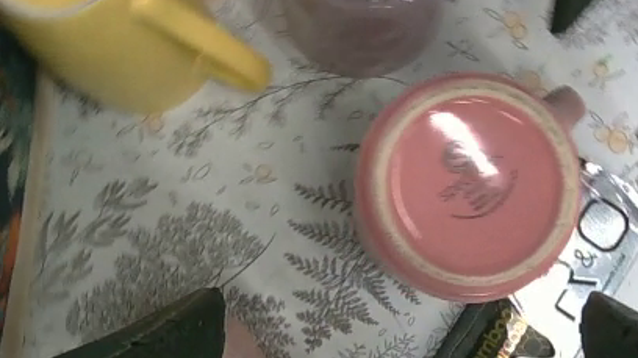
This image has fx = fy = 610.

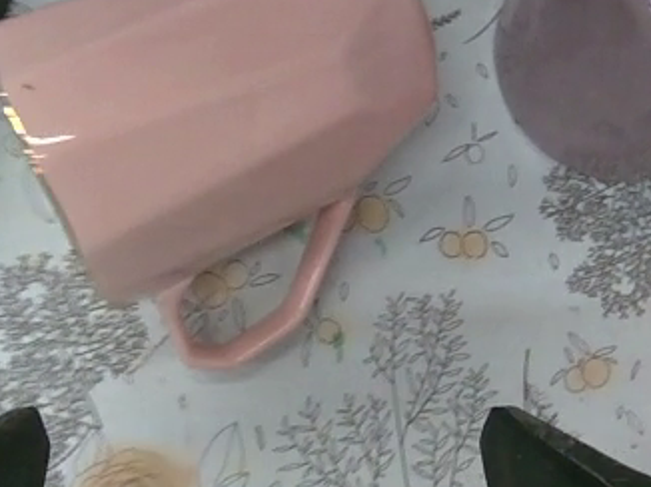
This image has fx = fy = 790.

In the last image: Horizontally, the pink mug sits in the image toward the left.
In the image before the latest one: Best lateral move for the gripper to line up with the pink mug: right.
